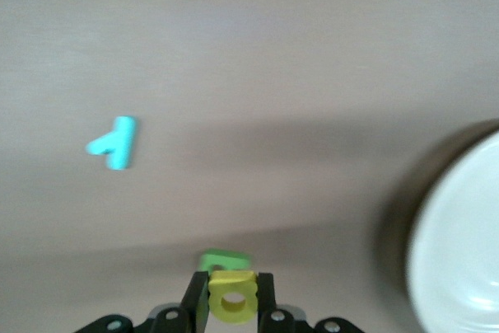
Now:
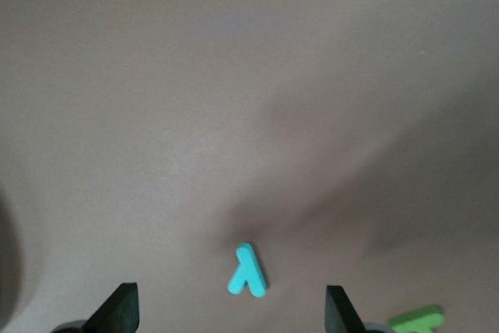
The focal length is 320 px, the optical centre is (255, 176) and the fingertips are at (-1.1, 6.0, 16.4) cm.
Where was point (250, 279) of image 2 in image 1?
[114, 151]
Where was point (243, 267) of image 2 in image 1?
[115, 135]
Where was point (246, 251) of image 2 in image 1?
[128, 124]
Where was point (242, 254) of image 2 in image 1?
[123, 124]
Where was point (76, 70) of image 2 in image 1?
out of view
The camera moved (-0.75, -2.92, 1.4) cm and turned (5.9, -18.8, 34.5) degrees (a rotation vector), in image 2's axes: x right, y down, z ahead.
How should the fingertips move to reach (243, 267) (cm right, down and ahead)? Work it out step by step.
In image 1: (115, 135)
Lens distortion: small
Corrected for the turn = (115, 135) rotated by (-5.9, 18.8, -34.5) degrees = (233, 219)
Disparity in y = 219 − 267 = -48 px
Pixels from centre = 219 − 176 = 43 px
Depth = (focal length × move down − pixels from centre × move ahead) ÷ disparity = (320 × (-2.92) − 43 × 1.4) ÷ (-48) = (-934.4 − 60.2) ÷ (-48) = -994.6 ÷ (-48) = 20.7 cm
Right of the camera = (x − centre x) × depth ÷ focal length = (243 − 255) × 20.7 ÷ 320 = -0.8 cm
Down from the camera = (y − centre y) × depth ÷ focal length = (267 − 176) × 20.7 ÷ 320 = 5.9 cm
From the fingertips = (right, down, depth) − fingertips = (-0.8, 5.9, 20.7) − (-1.1, 6.0, 16.4) = (0.3, -0.1, 4.3) cm
Between the fingers? no
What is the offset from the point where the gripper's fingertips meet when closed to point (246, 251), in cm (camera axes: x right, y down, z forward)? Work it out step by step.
In image 1: (128, 124)
Lens distortion: small
Corrected for the turn = (128, 124) rotated by (-5.9, 18.8, -34.5) degrees = (237, 204)
Disparity in y = 204 − 251 = -47 px
Pixels from centre = 204 − 176 = 28 px
Depth = (focal length × move down − pixels from centre × move ahead) ÷ disparity = (320 × (-2.92) − 28 × 1.4) ÷ (-47) = (-934.4 − 39.2) ÷ (-47) = -973.6 ÷ (-47) = 20.7 cm
Right of the camera = (x − centre x) × depth ÷ focal length = (246 − 255) × 20.7 ÷ 320 = -0.6 cm
Down from the camera = (y − centre y) × depth ÷ focal length = (251 − 176) × 20.7 ÷ 320 = 4.9 cm
From the fingertips = (right, down, depth) − fingertips = (-0.6, 4.9, 20.7) − (-1.1, 6.0, 16.4) = (0.5, -1.1, 4.3) cm
Between the fingers? no
